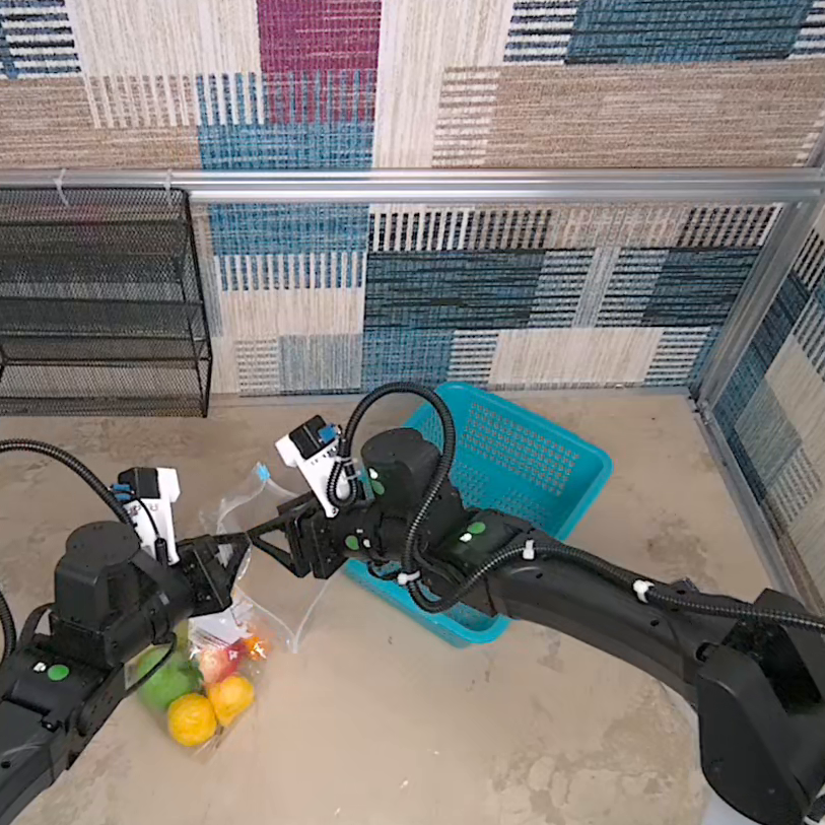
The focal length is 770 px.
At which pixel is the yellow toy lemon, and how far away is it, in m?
(232, 697), 0.877 m
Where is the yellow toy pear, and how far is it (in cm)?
(192, 715), 85.2 cm
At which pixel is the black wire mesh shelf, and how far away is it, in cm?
(51, 301), 112.2 cm
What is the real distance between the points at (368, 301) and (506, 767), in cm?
65.7
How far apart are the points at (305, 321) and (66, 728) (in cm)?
75.5
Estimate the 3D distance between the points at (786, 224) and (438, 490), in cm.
71.5
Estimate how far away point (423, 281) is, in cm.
110.6
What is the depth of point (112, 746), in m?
0.886
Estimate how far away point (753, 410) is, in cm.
115.1
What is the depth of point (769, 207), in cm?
101.8
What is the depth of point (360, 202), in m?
1.016
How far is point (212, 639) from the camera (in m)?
0.848
